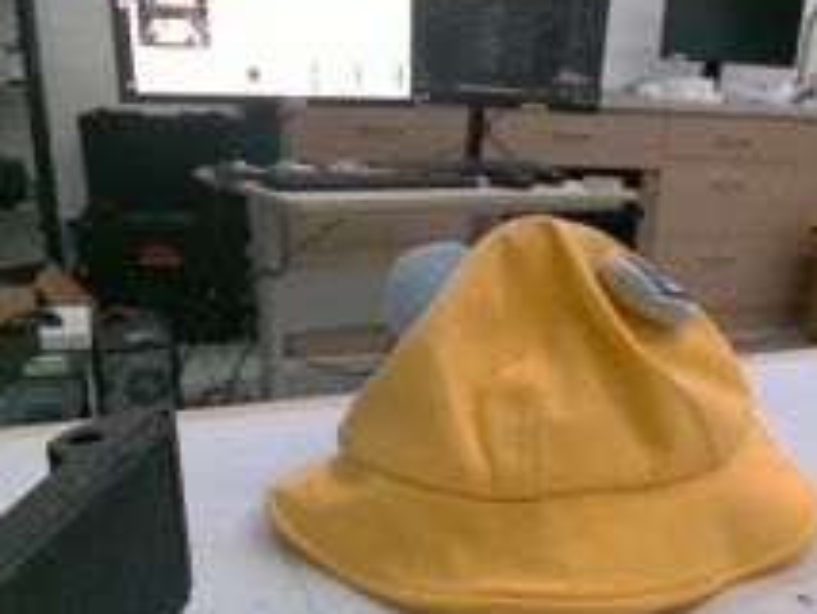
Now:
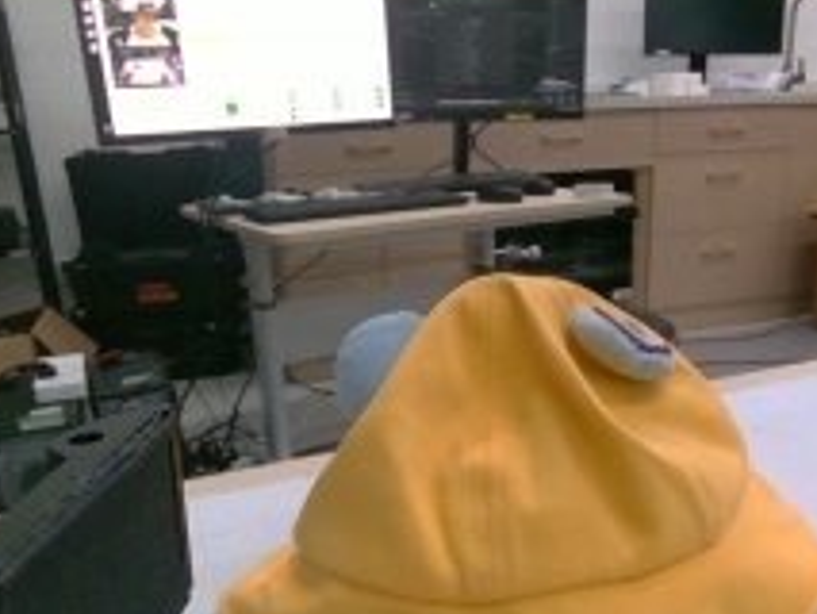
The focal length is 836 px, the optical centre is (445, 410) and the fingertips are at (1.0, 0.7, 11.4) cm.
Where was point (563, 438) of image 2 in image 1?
[590, 363]
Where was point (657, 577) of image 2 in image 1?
[668, 490]
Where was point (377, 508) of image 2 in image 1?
[421, 410]
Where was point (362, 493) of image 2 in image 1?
[408, 396]
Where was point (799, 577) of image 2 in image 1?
[792, 509]
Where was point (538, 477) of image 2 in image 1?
[568, 394]
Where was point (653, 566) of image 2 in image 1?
[665, 479]
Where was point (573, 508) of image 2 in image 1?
[597, 422]
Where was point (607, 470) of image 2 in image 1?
[629, 393]
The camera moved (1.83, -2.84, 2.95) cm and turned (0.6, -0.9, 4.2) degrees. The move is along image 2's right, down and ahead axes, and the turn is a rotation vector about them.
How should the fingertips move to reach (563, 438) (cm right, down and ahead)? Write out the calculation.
Same point in image 1: (590, 363)
Lens distortion: small
Without the rotation = (590, 363) rotated by (-0.6, 0.9, -4.2) degrees = (600, 361)
Disparity in y = 361 − 438 = -77 px
Pixels from centre = 361 − 410 = -49 px
Depth = (focal length × move down − pixels from centre × move ahead) / disparity = (836 × (-2.84) − (-49) × 2.95) / (-77) = (-2374.24 − (-144.55)) / (-77) = -2229.69 / (-77) = 29.0 cm
Right of the camera = (x − centre x) × depth / focal length = (563 − 445) × 29.0 / 836 = 4.1 cm
Down from the camera = (y − centre y) × depth / focal length = (438 − 410) × 29.0 / 836 = 1.0 cm
From the fingertips = (right, down, depth) − fingertips = (4.1, 1.0, 29.0) − (1.0, 0.7, 11.4) = (3.1, 0.3, 17.6) cm
Is that point where the fingertips would close? no
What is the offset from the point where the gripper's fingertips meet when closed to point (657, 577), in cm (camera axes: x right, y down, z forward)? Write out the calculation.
Same point in image 1: (668, 490)
Lens distortion: small
Without the rotation = (668, 490) rotated by (-0.6, 0.9, -4.2) degrees = (688, 482)
Disparity in y = 482 − 577 = -95 px
Pixels from centre = 482 − 410 = 72 px
Depth = (focal length × move down − pixels from centre × move ahead) / disparity = (836 × (-2.84) − 72 × 2.95) / (-95) = (-2374.24 − 212.4) / (-95) = -2586.64 / (-95) = 27.2 cm
Right of the camera = (x − centre x) × depth / focal length = (657 − 445) × 27.2 / 836 = 6.9 cm
Down from the camera = (y − centre y) × depth / focal length = (577 − 410) × 27.2 / 836 = 5.4 cm
From the fingertips = (right, down, depth) − fingertips = (6.9, 5.4, 27.2) − (1.0, 0.7, 11.4) = (5.9, 4.7, 15.8) cm
Is that point where the fingertips would close? no
